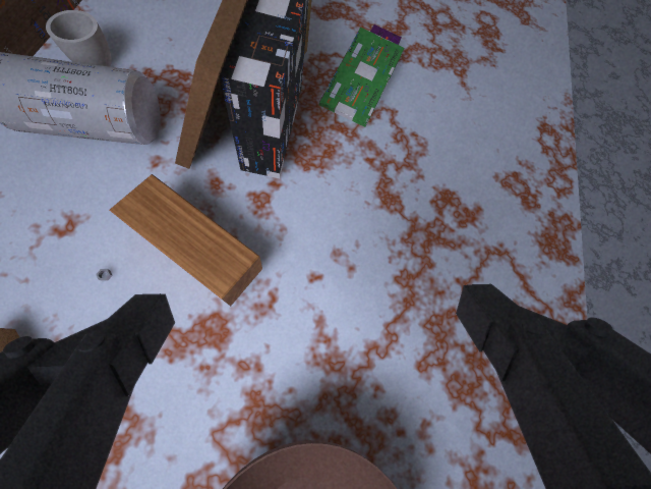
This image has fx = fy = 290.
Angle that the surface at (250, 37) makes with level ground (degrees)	0 deg
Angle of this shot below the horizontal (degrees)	69 deg
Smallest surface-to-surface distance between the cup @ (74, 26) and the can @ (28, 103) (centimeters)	3.0cm
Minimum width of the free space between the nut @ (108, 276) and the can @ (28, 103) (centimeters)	12.4cm
